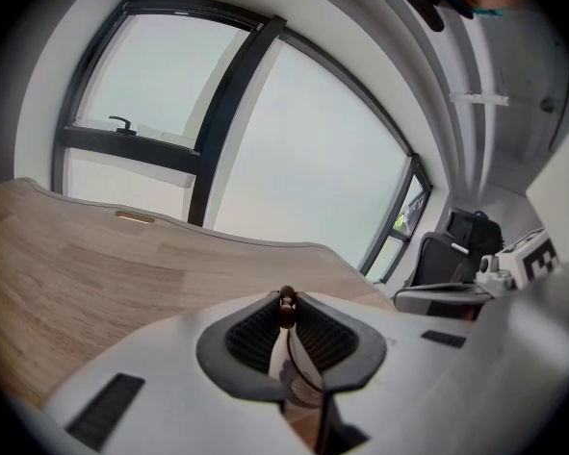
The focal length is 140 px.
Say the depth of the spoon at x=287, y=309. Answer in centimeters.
It's roughly 9.3 centimeters from the lens.
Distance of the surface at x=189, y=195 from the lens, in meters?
0.602 meters or so.
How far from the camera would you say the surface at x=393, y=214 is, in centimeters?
Somewhere near 131.1 centimeters.
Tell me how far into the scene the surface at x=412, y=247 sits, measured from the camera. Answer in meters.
I'd estimate 1.698 meters.
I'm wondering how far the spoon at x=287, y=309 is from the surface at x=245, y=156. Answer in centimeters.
76.3 centimeters or so.
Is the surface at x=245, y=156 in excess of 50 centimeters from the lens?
Yes.
